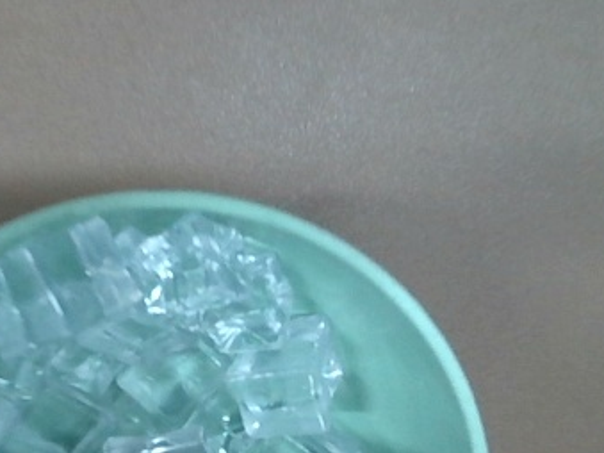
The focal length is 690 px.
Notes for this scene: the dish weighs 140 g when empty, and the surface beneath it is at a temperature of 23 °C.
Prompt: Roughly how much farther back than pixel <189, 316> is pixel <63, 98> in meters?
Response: 0.023 m.

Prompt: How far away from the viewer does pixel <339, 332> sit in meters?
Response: 0.158 m or so.

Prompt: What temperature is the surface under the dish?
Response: The surface is at 23 °C.

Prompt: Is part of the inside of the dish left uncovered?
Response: Yes, there is a bare area along its right side.

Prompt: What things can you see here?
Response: I can see a pale green round dish holding a pile of clear, ice-like cubes, on a plain brownish-grey surface.

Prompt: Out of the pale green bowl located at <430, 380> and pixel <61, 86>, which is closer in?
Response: The pale green bowl located at <430, 380> is the nearer one.

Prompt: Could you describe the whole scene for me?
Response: A round, pale green dish is partly in view at the lower left, cut off by the edges of the photo. It holds a heap of shiny, transparent pieces that look like ice cubes. The rest of the view is a plain brownish-grey surface, and the picture is a little blurry.

